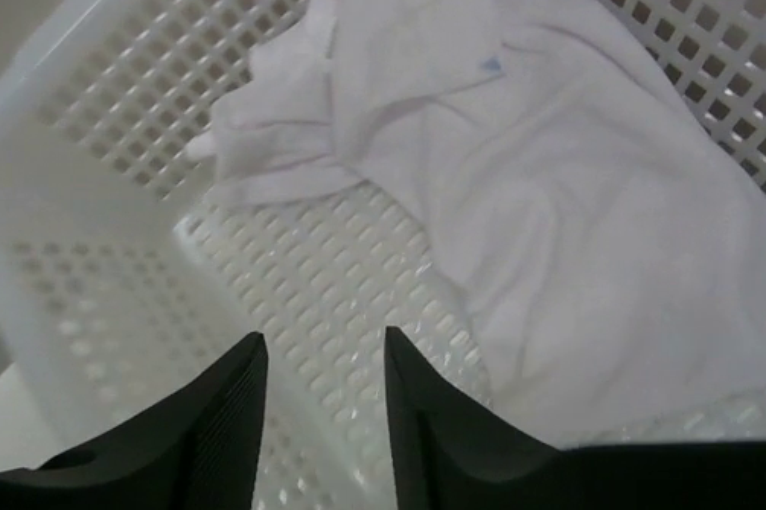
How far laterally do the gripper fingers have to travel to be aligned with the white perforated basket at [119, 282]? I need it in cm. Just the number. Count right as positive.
-9.4
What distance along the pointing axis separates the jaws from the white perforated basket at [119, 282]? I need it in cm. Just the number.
8.5
